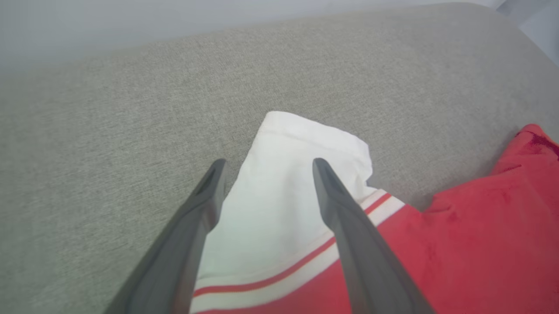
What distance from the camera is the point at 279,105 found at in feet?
0.64

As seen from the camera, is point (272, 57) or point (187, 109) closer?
point (187, 109)

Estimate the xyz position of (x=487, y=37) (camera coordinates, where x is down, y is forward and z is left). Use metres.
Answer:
(-0.185, 0.334, -0.344)

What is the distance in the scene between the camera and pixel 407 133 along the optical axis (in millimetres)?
205

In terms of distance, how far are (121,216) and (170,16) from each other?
1.037 ft

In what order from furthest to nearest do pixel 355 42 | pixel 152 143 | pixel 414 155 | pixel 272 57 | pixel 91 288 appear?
pixel 355 42, pixel 272 57, pixel 414 155, pixel 152 143, pixel 91 288

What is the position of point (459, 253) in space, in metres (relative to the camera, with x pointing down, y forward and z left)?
(0.079, 0.153, -0.135)

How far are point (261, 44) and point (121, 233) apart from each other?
0.21 meters

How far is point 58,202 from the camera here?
0.437 ft

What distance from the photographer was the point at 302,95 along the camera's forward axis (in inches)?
8.05

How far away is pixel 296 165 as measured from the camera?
0.525ft

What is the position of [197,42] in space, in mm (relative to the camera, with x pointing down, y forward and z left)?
(-114, 226, 88)

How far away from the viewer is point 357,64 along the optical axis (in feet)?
0.79

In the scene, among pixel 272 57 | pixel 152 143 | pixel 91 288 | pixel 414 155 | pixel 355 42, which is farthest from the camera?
pixel 355 42

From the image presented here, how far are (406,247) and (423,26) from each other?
0.33 metres

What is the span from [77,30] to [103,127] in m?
0.24

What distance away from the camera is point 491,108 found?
9.71 inches

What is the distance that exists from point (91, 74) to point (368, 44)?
29.9cm

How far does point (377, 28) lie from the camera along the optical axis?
0.29m

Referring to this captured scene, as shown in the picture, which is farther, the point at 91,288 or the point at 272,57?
the point at 272,57

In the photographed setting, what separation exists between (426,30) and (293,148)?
0.995 feet

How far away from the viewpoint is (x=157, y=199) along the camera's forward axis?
0.14 metres

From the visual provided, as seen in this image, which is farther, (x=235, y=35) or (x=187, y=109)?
(x=235, y=35)
